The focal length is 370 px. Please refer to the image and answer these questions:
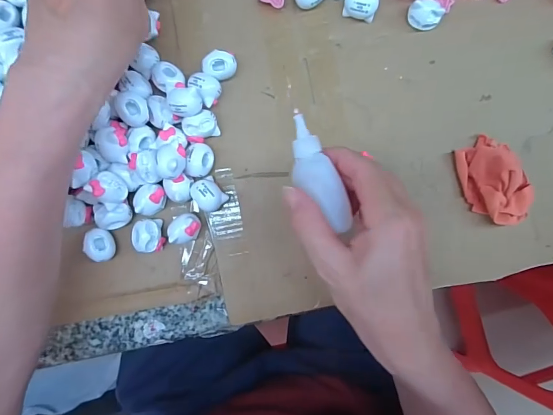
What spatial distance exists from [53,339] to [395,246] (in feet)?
0.909

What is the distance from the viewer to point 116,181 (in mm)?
273

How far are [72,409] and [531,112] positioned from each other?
1.113 metres

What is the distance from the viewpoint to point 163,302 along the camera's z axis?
30.3cm

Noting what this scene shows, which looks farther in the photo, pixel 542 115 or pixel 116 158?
pixel 542 115

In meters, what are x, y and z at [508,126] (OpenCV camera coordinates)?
(0.193, -0.067, 0.302)

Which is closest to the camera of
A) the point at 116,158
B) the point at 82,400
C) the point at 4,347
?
the point at 4,347

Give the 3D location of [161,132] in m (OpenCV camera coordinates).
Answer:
(-0.086, -0.056, 0.282)

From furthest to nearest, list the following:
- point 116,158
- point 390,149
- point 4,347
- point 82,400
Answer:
1. point 82,400
2. point 390,149
3. point 116,158
4. point 4,347

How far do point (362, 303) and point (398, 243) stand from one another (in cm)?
4.1

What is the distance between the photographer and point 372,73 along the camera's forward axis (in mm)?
301

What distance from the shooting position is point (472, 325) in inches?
33.26

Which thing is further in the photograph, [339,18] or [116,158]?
[339,18]

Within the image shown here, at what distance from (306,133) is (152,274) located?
170 millimetres

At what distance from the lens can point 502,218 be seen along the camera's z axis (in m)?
0.289

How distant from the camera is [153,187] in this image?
28.2 centimetres

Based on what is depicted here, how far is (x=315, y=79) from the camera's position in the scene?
303 millimetres

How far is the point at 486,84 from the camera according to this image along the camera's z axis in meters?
0.303

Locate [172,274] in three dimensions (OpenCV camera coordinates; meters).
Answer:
(-0.083, 0.054, 0.301)

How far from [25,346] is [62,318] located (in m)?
0.079

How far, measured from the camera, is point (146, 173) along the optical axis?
0.908 feet

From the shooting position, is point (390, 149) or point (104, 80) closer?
point (104, 80)

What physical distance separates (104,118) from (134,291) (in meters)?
0.135
